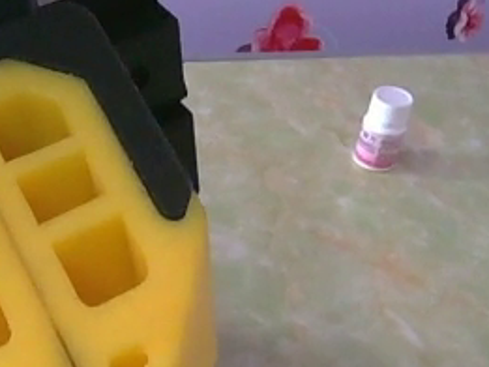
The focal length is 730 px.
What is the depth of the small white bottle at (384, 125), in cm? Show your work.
Real span ≈ 5.6 cm
Endpoints: (371, 168), (397, 86)
Span in the image = √((397 − 371)² + (168 − 86)²) = 86 px
Distance = focal length × real span ÷ span in the image = 730 × 5.6 ÷ 86 = 47.5 cm
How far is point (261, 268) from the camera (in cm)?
42.2
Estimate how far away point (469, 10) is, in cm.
69.9
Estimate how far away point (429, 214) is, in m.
0.464
